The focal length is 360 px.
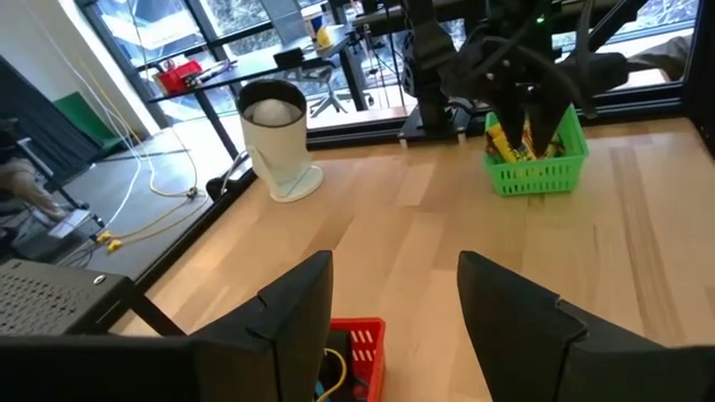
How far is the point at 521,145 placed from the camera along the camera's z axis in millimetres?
468

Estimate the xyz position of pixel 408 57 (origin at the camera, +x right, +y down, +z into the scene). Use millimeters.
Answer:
(77, -237, 580)

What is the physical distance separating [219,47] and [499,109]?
12.674 feet

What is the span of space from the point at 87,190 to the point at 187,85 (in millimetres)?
2422

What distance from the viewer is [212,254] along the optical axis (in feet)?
1.906

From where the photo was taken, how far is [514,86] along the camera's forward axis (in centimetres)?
36.5

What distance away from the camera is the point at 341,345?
0.308m

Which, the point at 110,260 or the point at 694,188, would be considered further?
the point at 110,260

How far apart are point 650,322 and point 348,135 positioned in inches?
23.02

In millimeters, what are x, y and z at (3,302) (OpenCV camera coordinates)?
(-335, 92, 337)

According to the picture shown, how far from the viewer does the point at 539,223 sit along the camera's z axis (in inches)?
16.40

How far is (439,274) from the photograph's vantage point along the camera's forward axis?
403 millimetres

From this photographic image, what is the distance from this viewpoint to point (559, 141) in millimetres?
497

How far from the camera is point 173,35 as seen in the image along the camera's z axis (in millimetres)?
3710

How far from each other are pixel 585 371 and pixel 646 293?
13.38 inches

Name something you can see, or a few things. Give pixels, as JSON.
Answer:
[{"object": "green basket", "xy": [536, 160]}]

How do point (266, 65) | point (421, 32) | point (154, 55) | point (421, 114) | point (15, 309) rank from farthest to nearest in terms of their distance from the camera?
1. point (154, 55)
2. point (266, 65)
3. point (421, 114)
4. point (421, 32)
5. point (15, 309)

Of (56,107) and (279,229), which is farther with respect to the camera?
(56,107)
